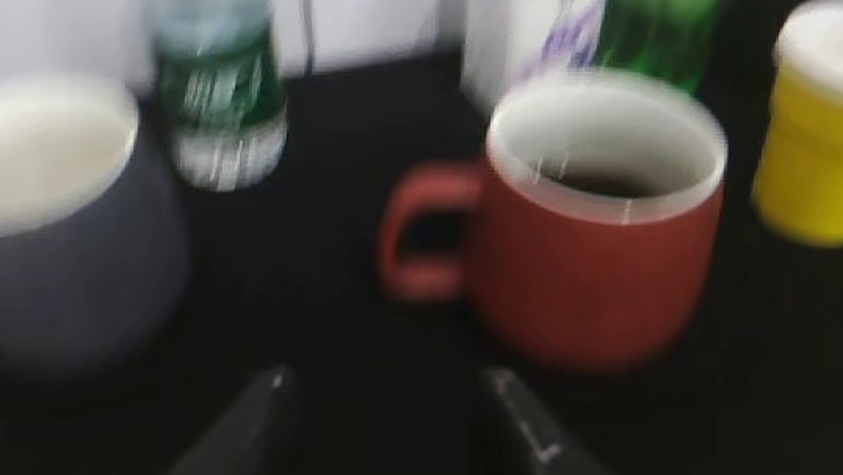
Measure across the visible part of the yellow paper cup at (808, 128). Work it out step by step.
True size ≈ 10.3 cm
Opposite edges: (808, 2), (808, 243)
Size in pixels = 243 - 2 = 241 px
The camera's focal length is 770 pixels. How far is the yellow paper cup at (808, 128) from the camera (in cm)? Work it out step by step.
Depth = focal length * true size / size in pixels = 770 * 10.3 / 241 = 32.9 cm
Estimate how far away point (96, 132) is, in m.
0.296
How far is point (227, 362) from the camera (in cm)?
29.6
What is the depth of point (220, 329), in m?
0.308
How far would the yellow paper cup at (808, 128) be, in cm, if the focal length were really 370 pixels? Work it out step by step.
Depth = focal length * true size / size in pixels = 370 * 10.3 / 241 = 15.8 cm
